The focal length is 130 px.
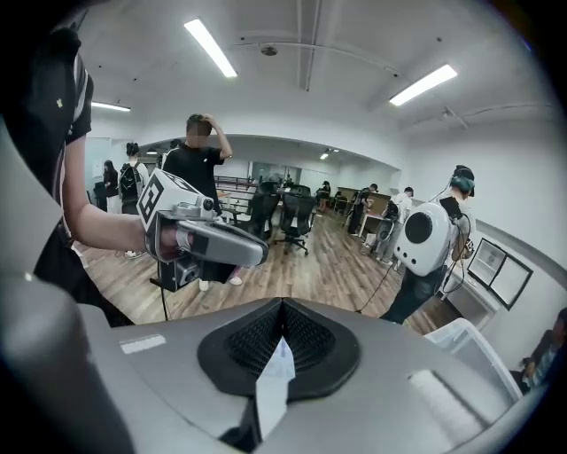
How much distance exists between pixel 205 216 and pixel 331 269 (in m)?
2.227

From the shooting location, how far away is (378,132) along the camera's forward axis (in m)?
2.372

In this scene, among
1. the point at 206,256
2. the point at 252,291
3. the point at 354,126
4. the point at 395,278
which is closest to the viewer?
the point at 206,256

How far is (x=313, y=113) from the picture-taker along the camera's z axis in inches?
94.29

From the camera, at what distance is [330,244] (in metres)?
3.000

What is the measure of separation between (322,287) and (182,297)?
1.682m

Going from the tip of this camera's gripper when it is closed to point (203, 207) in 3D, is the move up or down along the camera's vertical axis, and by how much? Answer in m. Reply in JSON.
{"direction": "up", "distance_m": 0.087}

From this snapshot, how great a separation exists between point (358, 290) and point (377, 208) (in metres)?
3.265

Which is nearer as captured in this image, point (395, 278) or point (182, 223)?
point (182, 223)

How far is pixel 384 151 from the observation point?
2517 millimetres

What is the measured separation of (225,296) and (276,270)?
0.802m

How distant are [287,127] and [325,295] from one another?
3.318 m

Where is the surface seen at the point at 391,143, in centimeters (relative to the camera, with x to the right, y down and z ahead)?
(264.6, -213.3, 241.2)

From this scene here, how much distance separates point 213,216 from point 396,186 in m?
4.169

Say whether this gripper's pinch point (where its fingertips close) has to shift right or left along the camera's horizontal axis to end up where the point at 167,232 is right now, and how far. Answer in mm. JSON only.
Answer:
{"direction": "left", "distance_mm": 134}

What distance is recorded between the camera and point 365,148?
8.416 ft

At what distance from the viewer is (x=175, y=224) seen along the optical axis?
13.6 centimetres

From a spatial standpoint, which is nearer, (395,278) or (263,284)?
(263,284)

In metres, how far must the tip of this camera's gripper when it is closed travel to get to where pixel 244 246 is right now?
0.055

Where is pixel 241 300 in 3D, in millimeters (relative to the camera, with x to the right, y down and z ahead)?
(-449, 753, 1314)

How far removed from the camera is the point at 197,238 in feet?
0.432

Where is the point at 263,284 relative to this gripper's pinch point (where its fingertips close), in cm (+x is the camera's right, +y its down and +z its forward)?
(-23.7, 62.1, 148.7)

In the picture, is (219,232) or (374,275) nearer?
(219,232)

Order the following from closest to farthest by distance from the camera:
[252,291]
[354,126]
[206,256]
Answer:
[206,256]
[252,291]
[354,126]

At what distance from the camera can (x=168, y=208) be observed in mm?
139

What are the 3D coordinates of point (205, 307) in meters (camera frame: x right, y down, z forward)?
(-0.779, 0.779, 1.136)

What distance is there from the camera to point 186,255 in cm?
16.3
